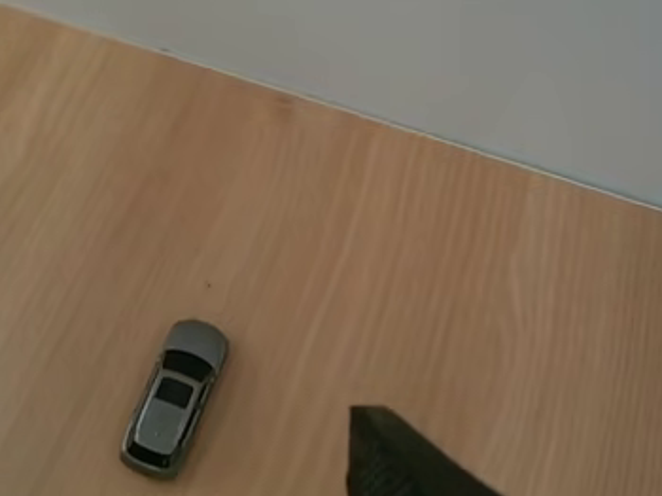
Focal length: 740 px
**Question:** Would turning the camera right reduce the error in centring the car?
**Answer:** No.

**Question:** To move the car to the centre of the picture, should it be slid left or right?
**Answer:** Right.

